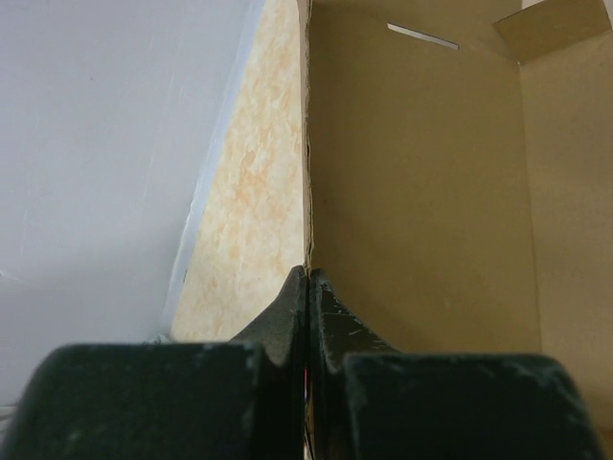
Does the spot at pixel (341, 107) or the spot at pixel (530, 336) sit farther from the camera?
the spot at pixel (530, 336)
Say the depth of the spot at pixel (470, 164).
roughly 9.4 inches
Between the spot at pixel (387, 77) and the spot at pixel (530, 336), how far is it?
roughly 7.5 inches
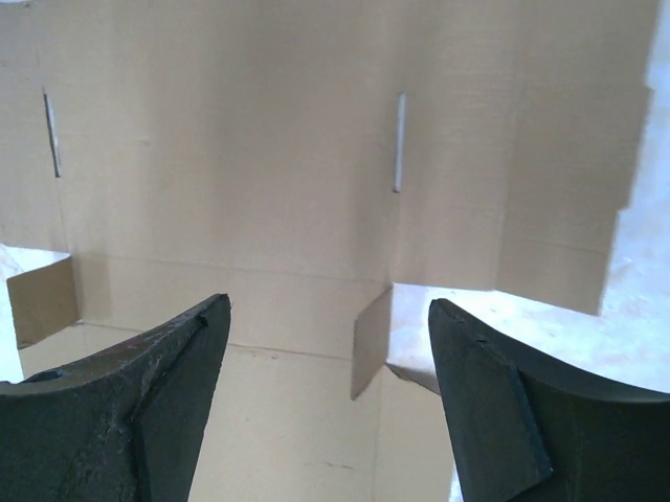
Does the spot at pixel (439, 194) or the spot at pixel (378, 480) sit farther from the camera?
the spot at pixel (378, 480)
Say the depth of the spot at pixel (447, 221).
roughly 10.1 inches
Between the spot at pixel (230, 55) and the spot at pixel (248, 333), how far is it?
roughly 7.6 inches
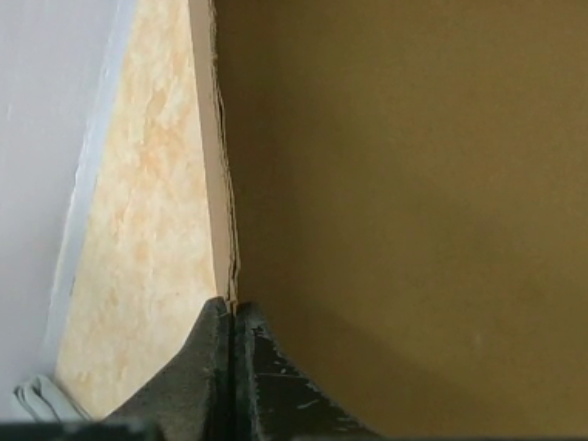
Does the spot at pixel (239, 364) or the spot at pixel (184, 175) sit farther from the camera?
the spot at pixel (184, 175)
Say the depth of the spot at pixel (74, 212).
roughly 25.7 inches
Between the spot at pixel (239, 364) and the spot at pixel (74, 212), how far is it?
roughly 23.6 inches
